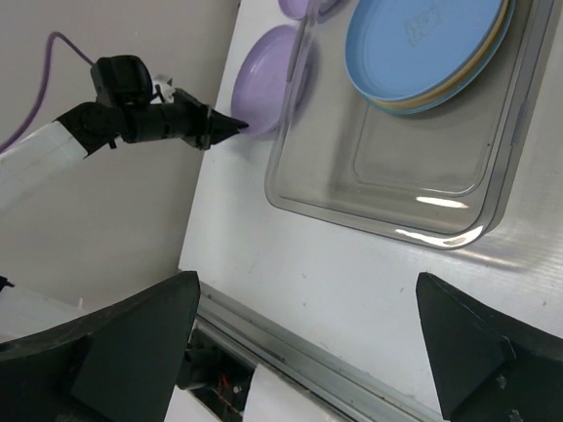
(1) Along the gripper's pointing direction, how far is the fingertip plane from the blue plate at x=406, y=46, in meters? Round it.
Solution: 0.37 m
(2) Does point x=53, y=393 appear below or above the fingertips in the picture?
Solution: below
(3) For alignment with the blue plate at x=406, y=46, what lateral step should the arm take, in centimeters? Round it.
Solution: 10 cm right
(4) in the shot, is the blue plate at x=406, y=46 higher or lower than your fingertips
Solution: higher
